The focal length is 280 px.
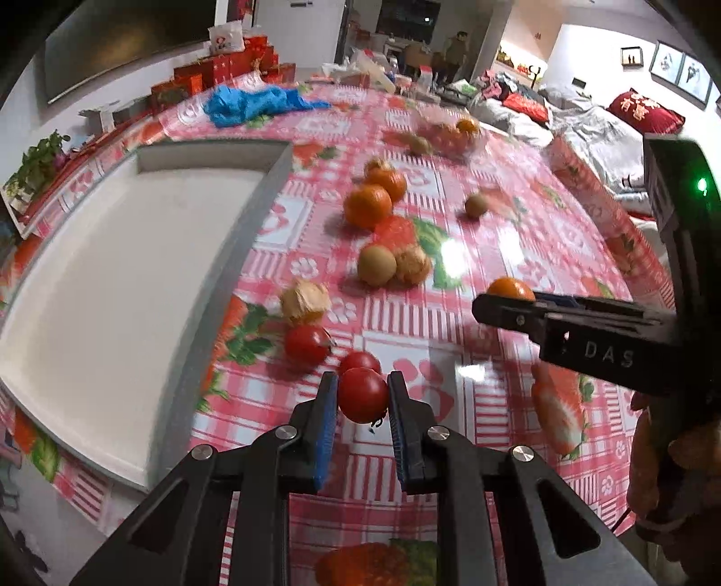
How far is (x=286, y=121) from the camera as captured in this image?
343 millimetres

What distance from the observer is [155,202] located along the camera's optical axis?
0.199 m

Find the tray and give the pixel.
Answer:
(113, 280)

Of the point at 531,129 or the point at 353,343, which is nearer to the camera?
the point at 353,343

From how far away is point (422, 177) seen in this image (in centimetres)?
29.3

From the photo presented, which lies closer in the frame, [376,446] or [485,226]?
[376,446]

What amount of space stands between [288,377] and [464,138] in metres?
0.376

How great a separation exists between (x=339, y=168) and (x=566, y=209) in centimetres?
38.2

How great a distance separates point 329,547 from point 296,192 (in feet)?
0.874

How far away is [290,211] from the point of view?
220mm

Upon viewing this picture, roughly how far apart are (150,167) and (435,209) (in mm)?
339

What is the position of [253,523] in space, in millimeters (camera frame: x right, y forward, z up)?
(-24, 44, -47)

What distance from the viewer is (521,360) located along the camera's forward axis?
0.574 ft

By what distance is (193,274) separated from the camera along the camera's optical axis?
165 mm

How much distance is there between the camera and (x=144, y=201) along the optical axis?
198mm

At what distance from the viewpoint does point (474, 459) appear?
0.064 meters

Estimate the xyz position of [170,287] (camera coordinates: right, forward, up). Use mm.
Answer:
(-131, 155, 14)

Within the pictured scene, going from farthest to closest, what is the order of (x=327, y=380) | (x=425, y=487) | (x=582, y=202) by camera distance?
(x=582, y=202), (x=327, y=380), (x=425, y=487)
